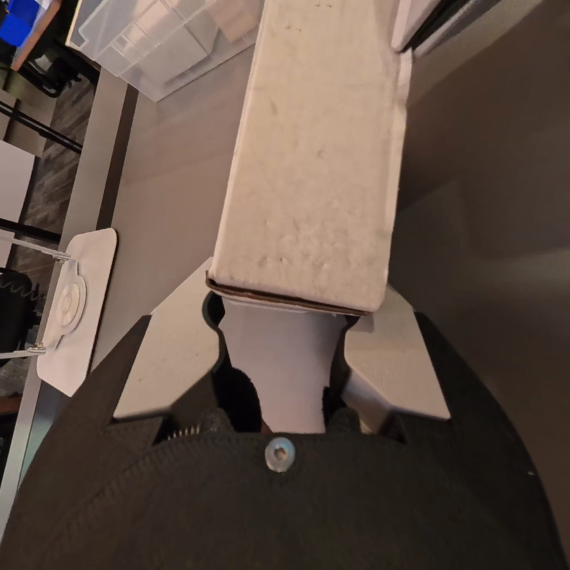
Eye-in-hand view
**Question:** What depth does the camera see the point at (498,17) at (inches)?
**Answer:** ~5.9 inches.

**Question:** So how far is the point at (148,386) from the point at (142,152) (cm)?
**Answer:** ~39.9 centimetres.

